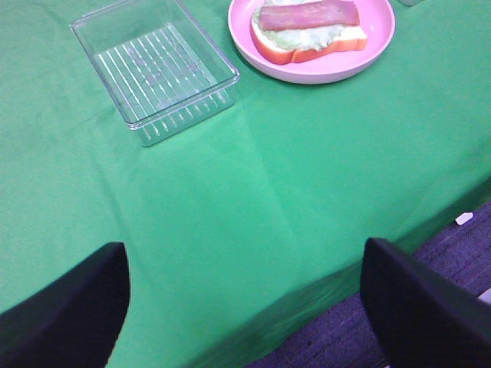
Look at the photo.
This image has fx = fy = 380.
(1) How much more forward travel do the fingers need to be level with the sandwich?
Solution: 15.9 inches.
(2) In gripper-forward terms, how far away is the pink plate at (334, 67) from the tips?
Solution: 15.2 inches.
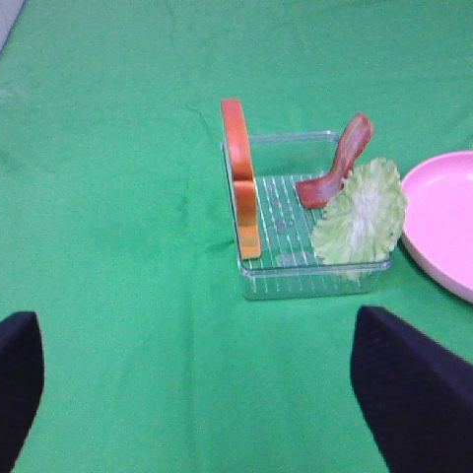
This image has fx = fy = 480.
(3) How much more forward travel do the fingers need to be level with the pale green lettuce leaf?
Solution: 13.0 inches.
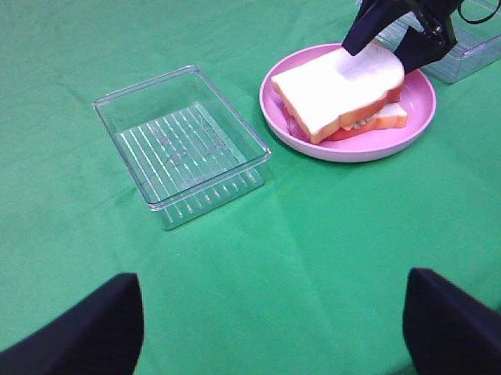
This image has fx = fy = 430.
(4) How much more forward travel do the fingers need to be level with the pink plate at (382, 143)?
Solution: 15.0 inches.
